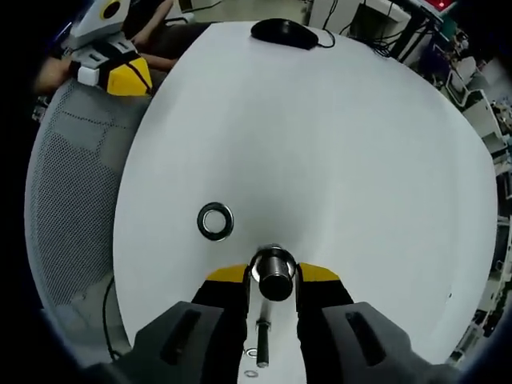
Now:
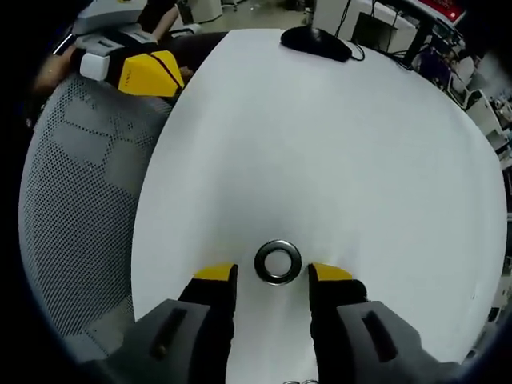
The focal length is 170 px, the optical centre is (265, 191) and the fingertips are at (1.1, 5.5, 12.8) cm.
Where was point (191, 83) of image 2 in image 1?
[169, 77]
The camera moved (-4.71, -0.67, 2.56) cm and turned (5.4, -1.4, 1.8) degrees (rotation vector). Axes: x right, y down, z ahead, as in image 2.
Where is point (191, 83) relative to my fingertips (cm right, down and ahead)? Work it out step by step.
Match in image 1: (169, 77)
Lens distortion: too large to triangulate
Estimated depth: about 17.5 cm
Right of the camera: about -9.8 cm
Down from the camera: about -14.3 cm
From the fingertips = (right, down, depth) - fingertips = (-9.8, -14.3, 17.5) - (1.1, 5.5, 12.8) = (-10.9, -19.8, 4.7) cm
Is that point where the fingertips would close? no
